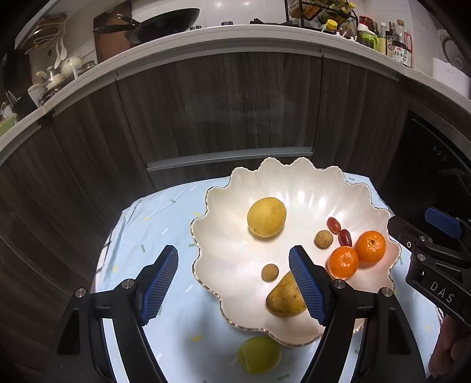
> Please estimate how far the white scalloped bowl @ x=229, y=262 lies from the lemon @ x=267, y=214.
82 millimeters
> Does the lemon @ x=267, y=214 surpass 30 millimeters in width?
yes
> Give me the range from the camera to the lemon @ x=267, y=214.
238 millimeters
